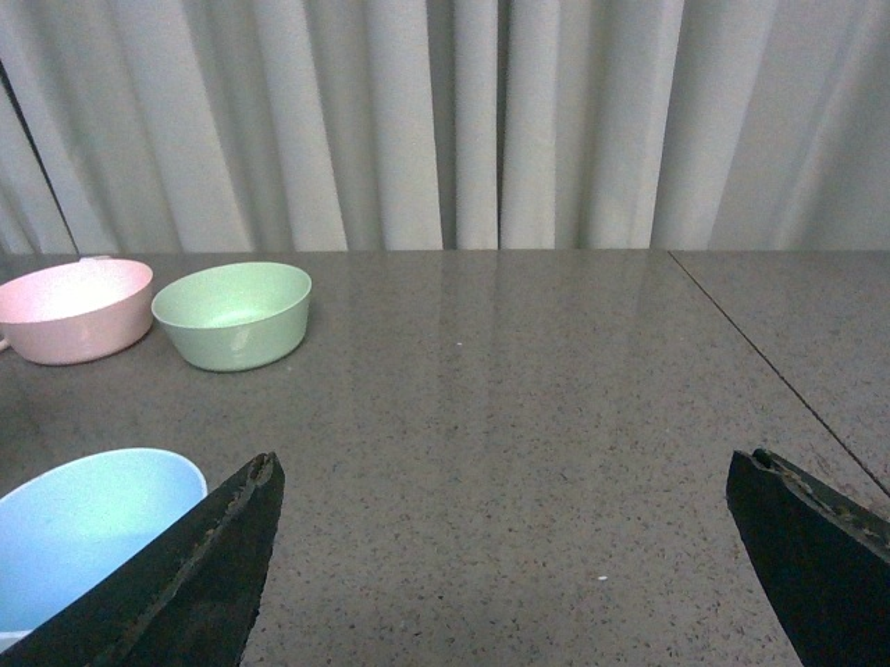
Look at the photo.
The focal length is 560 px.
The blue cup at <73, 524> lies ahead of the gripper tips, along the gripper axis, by 7 cm.
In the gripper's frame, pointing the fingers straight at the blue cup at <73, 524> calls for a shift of 15 cm left and 10 cm down.
